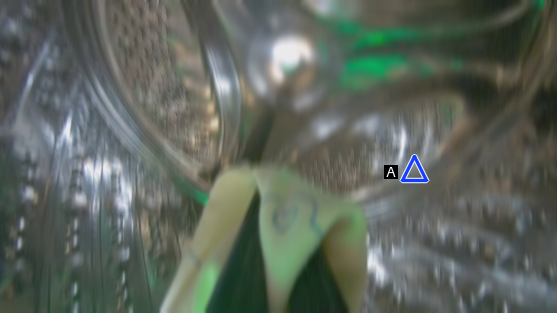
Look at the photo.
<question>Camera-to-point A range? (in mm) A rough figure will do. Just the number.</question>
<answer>260</answer>
